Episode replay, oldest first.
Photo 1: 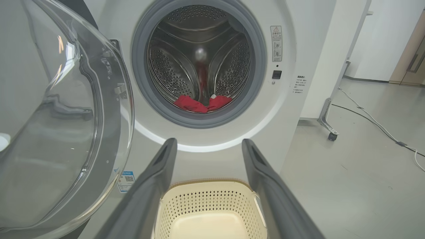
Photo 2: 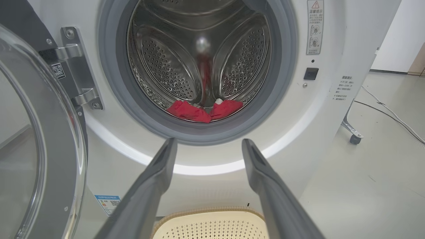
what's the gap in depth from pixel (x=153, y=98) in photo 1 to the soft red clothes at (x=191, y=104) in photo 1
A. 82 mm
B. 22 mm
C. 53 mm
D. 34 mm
A
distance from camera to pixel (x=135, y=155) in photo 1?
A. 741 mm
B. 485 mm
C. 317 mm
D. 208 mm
B
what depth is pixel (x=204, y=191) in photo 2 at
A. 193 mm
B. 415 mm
B
